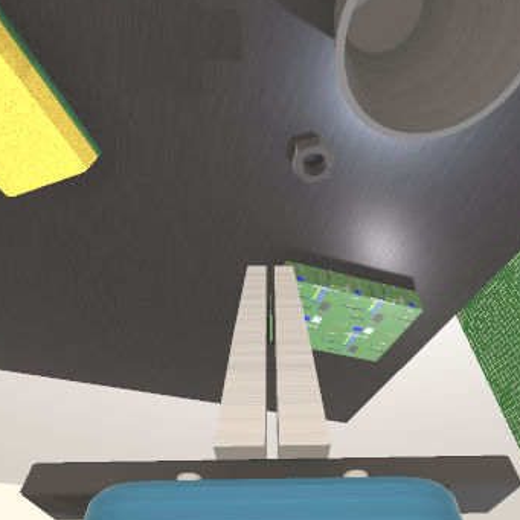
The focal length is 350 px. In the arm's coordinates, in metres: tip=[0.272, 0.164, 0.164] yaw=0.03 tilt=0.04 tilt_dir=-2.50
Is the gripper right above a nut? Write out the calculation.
Nut: pixel (317, 170)
Spot straight below the gripper: (275, 139)
Error right in the image ≈ 0.029 m
Error up in the image ≈ -0.019 m
Image right, in the arm's axes = (cos(yaw), sin(yaw)) = (cos(0.03), sin(0.03)) = (1.000, 0.030)
Image up, in the arm's axes = (-sin(yaw), cos(yaw)) = (-0.030, 1.000)
Move = error right · image right + error up · image up = 0.029 · (1.000, 0.030) + (-0.019) · (-0.030, 1.000) = (0.030, -0.018) m
New position = tip + move = (0.272, 0.164) + (0.030, -0.018) = (0.302, 0.146) m
Length of the move = √(0.030² + (-0.018)²) = 0.035 m
Lined up (within 0.02 m)? 0.035 ≥ 0.02, so no
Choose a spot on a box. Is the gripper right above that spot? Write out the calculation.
Box: pixel (353, 311)
Spot straight below the gripper: (275, 139)
Error right in the image ≈ 0.070 m
Error up in the image ≈ -0.152 m
Image right, in the arm's axes = (cos(yaw), sin(yaw)) = (cos(0.03), sin(0.03)) = (1.000, 0.030)
Image up, in the arm's axes = (-sin(yaw), cos(yaw)) = (-0.030, 1.000)
Move = error right · image right + error up · image up = 0.070 · (1.000, 0.030) + (-0.152) · (-0.030, 1.000) = (0.075, -0.150) m
New position = tip + move = (0.272, 0.164) + (0.075, -0.150) = (0.347, 0.014) m
Length of the move = √(0.075² + (-0.150)²) = 0.168 m
Lined up (within 0.02 m)? 0.168 ≥ 0.02, so no
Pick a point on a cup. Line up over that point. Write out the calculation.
Cup: pixel (441, 31)
Spot straight below the gripper: (275, 139)
Error right in the image ≈ 0.079 m
Error up in the image ≈ 0.069 m
Image right, in the arm's axes = (cos(yaw), sin(yaw)) = (cos(0.03), sin(0.03)) = (1.000, 0.030)
Image up, in the arm's axes = (-sin(yaw), cos(yaw)) = (-0.030, 1.000)
Move = error right · image right + error up · image up = 0.079 · (1.000, 0.030) + 0.069 · (-0.030, 1.000) = (0.077, 0.071) m
New position = tip + move = (0.272, 0.164) + (0.077, 0.071) = (0.349, 0.235) m
Length of the move = √(0.077² + 0.071²) = 0.105 m
Lined up to begin with (within 0.02 m)? 0.105 ≥ 0.02, so no
